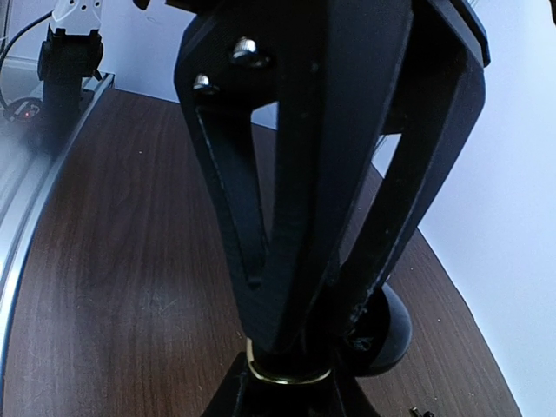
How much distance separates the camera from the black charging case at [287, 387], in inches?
Approx. 2.5in

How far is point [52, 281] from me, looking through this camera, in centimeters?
Approx. 20.4cm

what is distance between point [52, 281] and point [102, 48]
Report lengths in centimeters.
Approx. 30.6cm

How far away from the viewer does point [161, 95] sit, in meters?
Approx. 0.584m

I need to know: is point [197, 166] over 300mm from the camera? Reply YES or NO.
YES

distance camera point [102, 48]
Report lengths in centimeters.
Approx. 31.0cm

